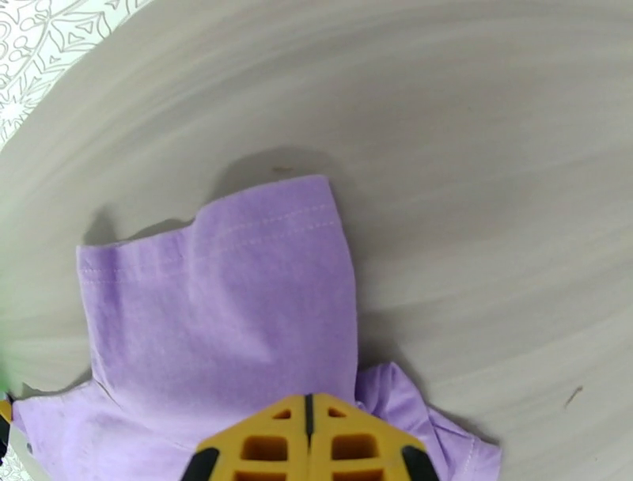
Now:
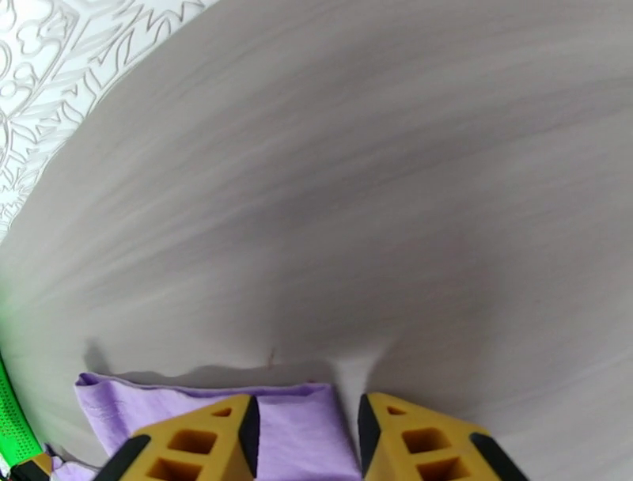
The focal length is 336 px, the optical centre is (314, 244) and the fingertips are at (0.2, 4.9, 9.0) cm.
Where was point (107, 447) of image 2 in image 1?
[91, 320]
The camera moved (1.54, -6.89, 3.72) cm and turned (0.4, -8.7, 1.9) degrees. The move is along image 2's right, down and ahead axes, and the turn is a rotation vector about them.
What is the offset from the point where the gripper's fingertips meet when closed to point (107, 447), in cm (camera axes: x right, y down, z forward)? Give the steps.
Match in image 1: (91, 320)
Lens distortion: too large to triangulate
Estimated depth ≈ 13.8 cm
Right of the camera ≈ -12.5 cm
Down from the camera ≈ 12.2 cm
From the fingertips = (right, down, depth) − fingertips = (-12.5, 12.2, 13.8) − (0.2, 4.9, 9.0) = (-12.7, 7.3, 4.8) cm
Would the fingertips close on that exact spot? no
